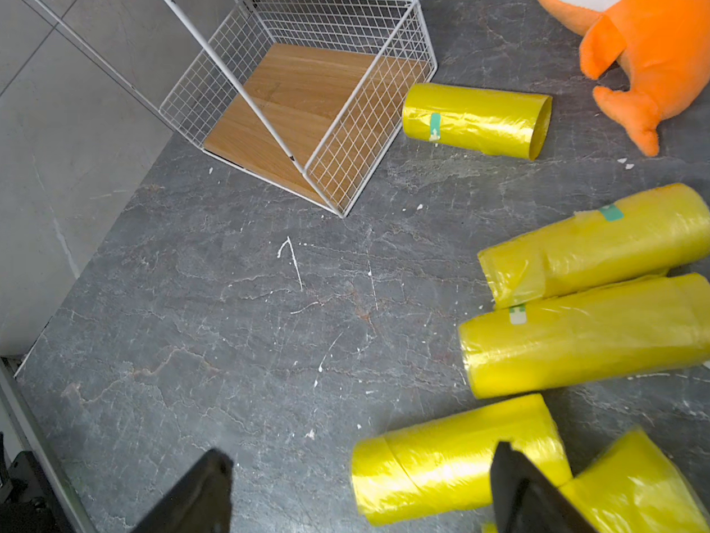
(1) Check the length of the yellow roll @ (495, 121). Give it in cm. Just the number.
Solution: 13.2
